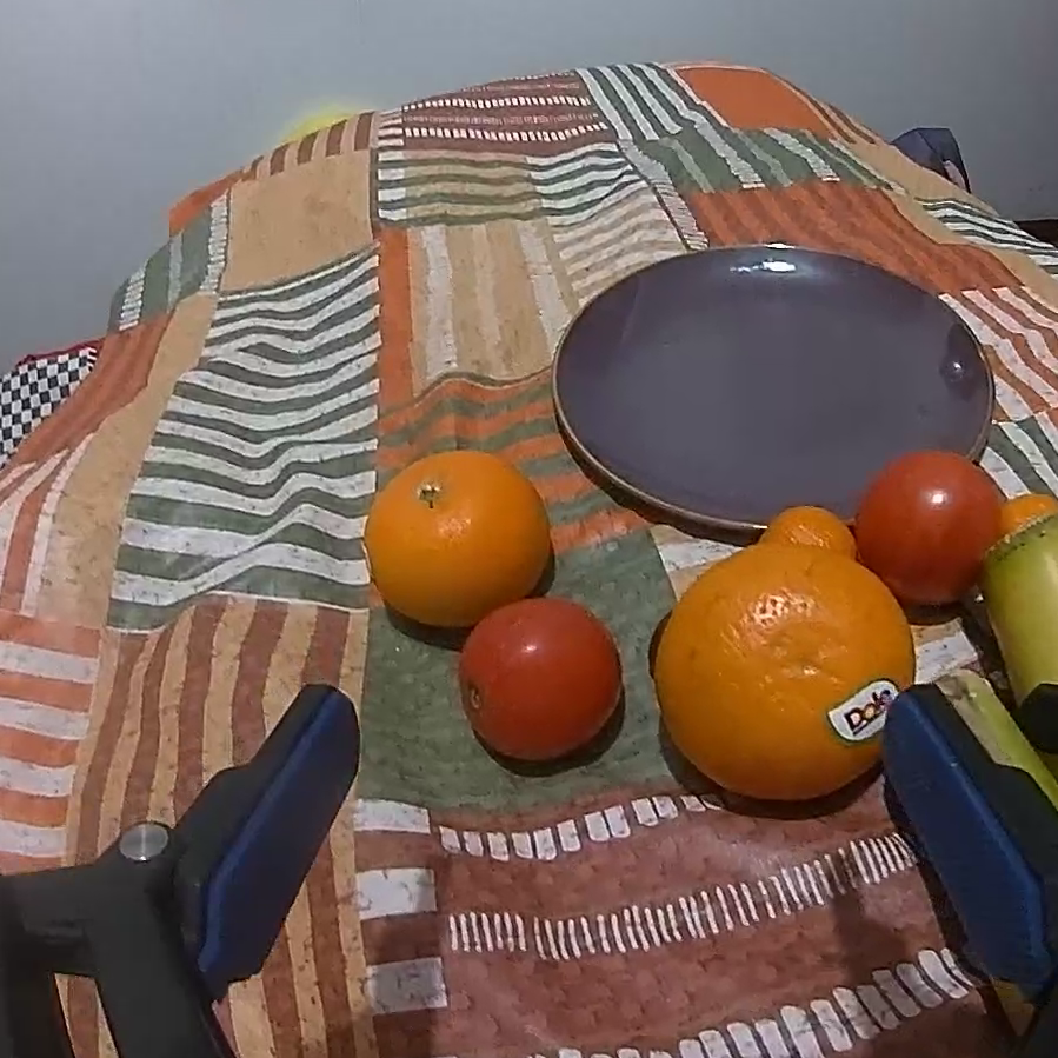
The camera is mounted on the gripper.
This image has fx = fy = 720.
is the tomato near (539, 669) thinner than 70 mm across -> Yes.
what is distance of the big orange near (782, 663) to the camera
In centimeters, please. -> 15.9
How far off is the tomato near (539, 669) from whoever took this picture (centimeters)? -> 18.4
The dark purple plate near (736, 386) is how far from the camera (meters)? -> 0.313
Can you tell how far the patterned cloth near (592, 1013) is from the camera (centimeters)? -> 12.7
